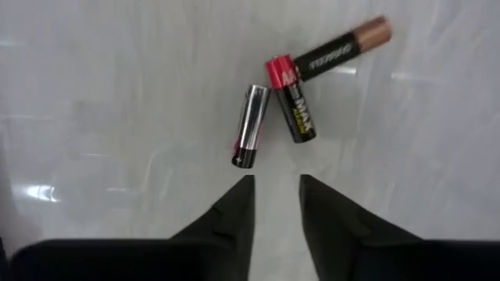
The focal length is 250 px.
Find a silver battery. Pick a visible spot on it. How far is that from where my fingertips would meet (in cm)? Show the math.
Where the fingertips would meet: pixel (275, 187), depth: about 11.0 cm
Silver battery: pixel (250, 124), depth: about 13.7 cm
Forward = object depth - fingertip depth = 13.7 - 11.0 = 2.7 cm
Right of the fingertips: about -1.1 cm
Down from the fingertips: about -2.9 cm
Straight-line distance = sqrt(forward^2 + right^2 + down^2) = sqrt(2.7^2 + (-1.1)^2 + (-2.9)^2) = 4.1 cm
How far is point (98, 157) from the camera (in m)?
0.159
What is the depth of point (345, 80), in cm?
13.6
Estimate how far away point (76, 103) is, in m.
0.149
